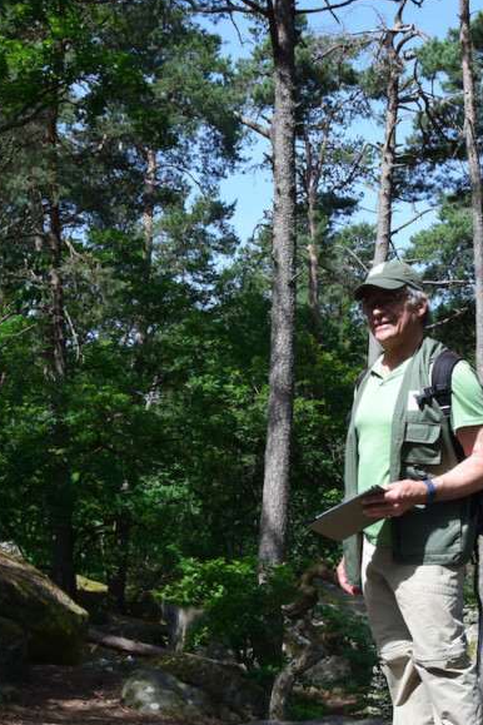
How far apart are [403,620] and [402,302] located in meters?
1.19

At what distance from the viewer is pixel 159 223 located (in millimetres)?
28902

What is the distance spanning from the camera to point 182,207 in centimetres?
2900

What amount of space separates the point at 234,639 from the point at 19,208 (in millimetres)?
15075

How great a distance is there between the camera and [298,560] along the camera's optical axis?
42.8 ft

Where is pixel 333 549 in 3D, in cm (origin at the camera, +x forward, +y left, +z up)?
(1656, -152, -308)

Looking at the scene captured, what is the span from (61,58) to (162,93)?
12234 mm

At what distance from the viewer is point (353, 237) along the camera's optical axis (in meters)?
32.4

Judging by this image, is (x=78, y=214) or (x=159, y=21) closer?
(x=159, y=21)

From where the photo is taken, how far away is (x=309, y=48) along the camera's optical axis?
23.3 metres

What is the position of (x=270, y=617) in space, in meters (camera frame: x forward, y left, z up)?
(11.91, -0.35, -3.03)

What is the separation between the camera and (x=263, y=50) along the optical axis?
2666cm

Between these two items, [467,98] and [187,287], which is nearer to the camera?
[467,98]

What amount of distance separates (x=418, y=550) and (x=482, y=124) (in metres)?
22.6

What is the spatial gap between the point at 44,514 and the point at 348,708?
5.50 meters

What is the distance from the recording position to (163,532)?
1637 centimetres

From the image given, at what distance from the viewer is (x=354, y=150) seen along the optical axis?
22.9 metres

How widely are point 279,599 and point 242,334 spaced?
7385 millimetres

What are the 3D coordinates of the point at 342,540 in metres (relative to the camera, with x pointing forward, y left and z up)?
(3.82, -0.38, -0.68)

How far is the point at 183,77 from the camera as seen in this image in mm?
24215

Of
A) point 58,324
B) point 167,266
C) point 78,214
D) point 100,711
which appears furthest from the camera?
point 167,266

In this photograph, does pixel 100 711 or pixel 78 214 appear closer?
pixel 100 711

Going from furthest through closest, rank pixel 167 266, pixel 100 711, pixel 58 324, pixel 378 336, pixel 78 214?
1. pixel 167 266
2. pixel 78 214
3. pixel 58 324
4. pixel 100 711
5. pixel 378 336
